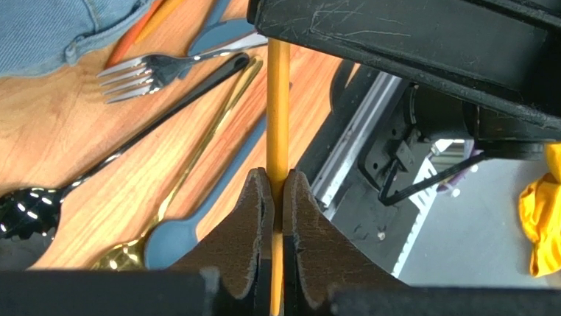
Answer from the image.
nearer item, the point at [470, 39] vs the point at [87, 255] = point at [470, 39]
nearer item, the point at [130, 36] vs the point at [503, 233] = point at [130, 36]
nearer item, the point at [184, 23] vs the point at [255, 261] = point at [255, 261]
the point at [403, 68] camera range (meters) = 0.12
